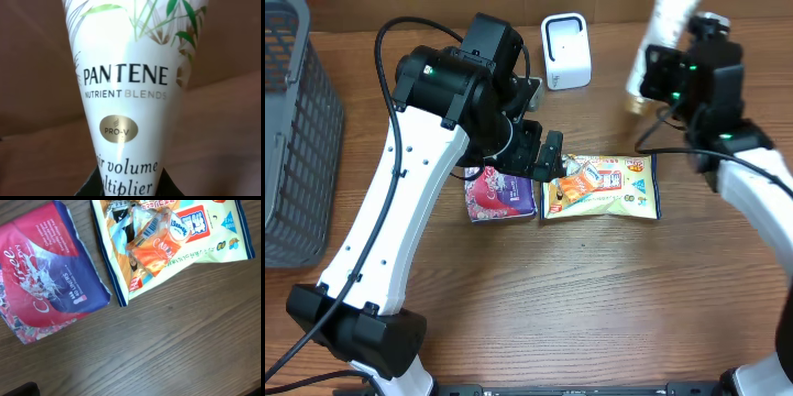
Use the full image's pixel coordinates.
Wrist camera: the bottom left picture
Q1. Please estimate the fingertips' distance from the red-and-purple packet at 35,278. [centimetres]
A1. approx 20.6 centimetres

